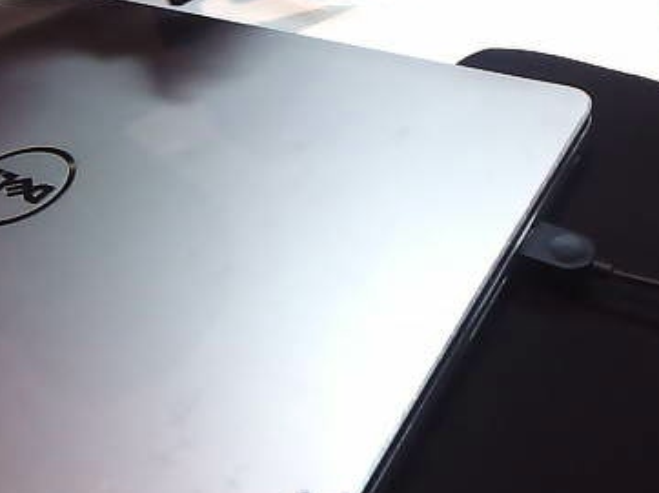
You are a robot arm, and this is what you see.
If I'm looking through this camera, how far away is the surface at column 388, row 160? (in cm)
26.6 centimetres
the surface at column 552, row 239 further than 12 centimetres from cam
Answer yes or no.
Yes
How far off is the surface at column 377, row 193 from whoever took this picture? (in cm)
25.5 centimetres
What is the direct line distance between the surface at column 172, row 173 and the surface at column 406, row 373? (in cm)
11.6 centimetres
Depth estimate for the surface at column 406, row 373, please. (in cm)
20.6 centimetres
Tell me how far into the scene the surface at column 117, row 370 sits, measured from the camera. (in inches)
8.8 inches
